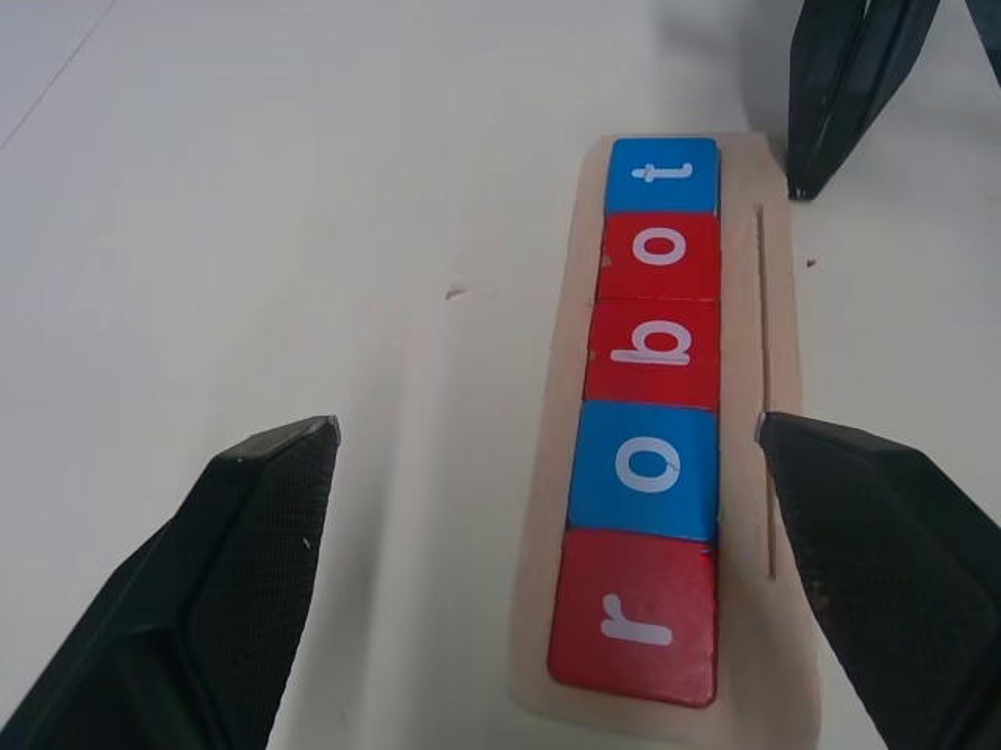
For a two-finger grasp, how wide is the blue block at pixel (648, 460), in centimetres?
To fit around the blue block at pixel (648, 460), the fingers should spread 2.9 centimetres.
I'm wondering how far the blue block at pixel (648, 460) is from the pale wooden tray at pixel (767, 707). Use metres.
Measured in 3D, the distance from the pale wooden tray at pixel (767, 707) to the blue block at pixel (648, 460) is 0.048 metres.
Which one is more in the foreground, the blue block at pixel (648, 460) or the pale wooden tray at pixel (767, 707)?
Of the blue block at pixel (648, 460) and the pale wooden tray at pixel (767, 707), the camera is closer to the pale wooden tray.
